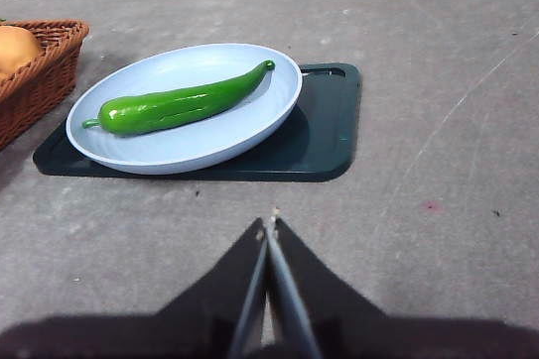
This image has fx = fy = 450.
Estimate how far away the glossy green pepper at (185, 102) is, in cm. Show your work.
True size ≈ 15.3 cm
Edges: (86, 127), (259, 84)
Size in pixels = √((259 − 86)² + (127 − 84)²) = 178 px
Depth = focal length × true size / size in pixels = 450 × 15.3 / 178 = 38.7 cm
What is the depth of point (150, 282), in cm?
26.8
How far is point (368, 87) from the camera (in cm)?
40.3
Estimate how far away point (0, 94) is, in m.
0.370
